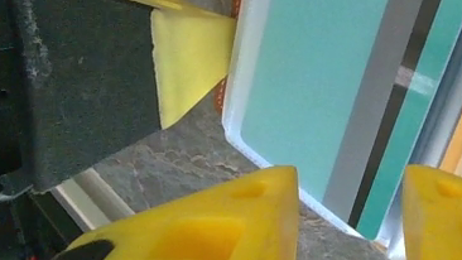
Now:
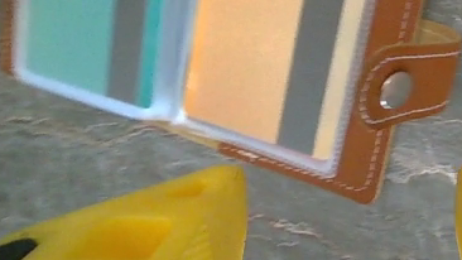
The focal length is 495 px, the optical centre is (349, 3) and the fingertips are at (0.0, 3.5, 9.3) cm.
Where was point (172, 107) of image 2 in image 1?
[393, 240]
